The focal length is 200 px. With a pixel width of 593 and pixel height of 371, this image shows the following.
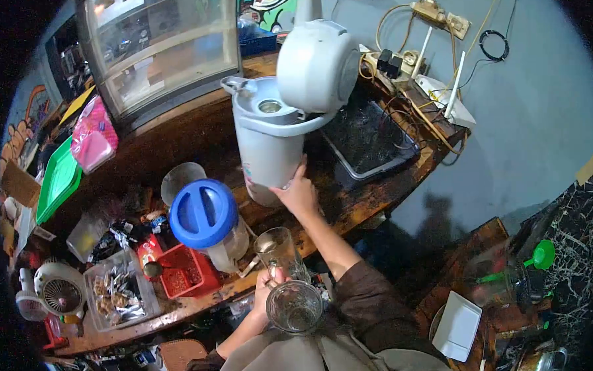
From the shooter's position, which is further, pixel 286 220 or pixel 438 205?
pixel 438 205

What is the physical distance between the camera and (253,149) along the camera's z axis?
40.0cm

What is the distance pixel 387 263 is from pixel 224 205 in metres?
1.207

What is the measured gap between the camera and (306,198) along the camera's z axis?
454 millimetres

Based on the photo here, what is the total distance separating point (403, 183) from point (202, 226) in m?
0.692

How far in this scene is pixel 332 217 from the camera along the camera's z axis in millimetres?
602

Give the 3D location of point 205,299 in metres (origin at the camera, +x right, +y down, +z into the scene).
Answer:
(-0.245, 0.295, 0.436)

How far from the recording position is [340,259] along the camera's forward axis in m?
0.356

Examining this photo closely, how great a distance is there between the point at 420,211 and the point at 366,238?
1.548 feet

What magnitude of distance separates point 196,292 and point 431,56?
1015 mm

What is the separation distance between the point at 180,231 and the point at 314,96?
0.985ft

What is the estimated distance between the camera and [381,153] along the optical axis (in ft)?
1.977

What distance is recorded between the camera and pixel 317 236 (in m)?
0.402

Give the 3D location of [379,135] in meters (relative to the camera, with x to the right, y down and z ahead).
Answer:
(0.280, -0.172, 0.636)

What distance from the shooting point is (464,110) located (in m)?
0.429

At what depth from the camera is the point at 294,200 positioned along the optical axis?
0.461 m

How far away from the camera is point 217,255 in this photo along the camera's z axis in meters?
0.315

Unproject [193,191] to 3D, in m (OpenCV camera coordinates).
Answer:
(-0.189, 0.010, 0.338)

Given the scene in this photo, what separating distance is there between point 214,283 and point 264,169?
32.4 centimetres
